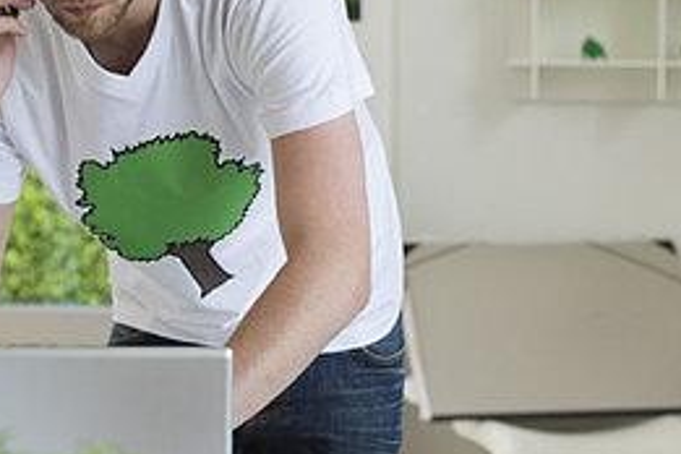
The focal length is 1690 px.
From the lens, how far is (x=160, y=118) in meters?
1.96

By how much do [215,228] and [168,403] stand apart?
702mm

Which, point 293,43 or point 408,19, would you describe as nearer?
point 293,43

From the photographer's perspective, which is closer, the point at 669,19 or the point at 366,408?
the point at 366,408

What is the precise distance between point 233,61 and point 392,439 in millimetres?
535

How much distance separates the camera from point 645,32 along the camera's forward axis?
13.9 feet

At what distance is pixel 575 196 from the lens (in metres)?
4.23

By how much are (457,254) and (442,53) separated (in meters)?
0.54

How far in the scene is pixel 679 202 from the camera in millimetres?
4208

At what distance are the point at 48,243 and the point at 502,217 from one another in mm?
1175

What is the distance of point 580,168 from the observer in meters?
4.23

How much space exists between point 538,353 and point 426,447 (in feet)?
1.47

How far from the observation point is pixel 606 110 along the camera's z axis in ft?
13.8

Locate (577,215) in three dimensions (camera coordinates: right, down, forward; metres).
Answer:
(0.60, -0.03, 4.23)

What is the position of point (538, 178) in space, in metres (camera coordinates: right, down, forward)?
(0.50, -0.12, 4.23)

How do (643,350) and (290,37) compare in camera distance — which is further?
(643,350)

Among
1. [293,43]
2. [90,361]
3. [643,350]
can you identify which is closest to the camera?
[90,361]

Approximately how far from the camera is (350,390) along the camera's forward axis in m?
2.06

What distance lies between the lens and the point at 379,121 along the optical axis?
4195 millimetres

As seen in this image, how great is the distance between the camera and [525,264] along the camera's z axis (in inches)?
158

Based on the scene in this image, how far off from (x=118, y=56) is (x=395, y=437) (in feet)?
1.95

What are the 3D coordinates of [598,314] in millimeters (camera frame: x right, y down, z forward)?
(609, 206, 3974)

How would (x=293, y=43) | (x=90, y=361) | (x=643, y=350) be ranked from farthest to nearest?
(x=643, y=350) > (x=293, y=43) > (x=90, y=361)
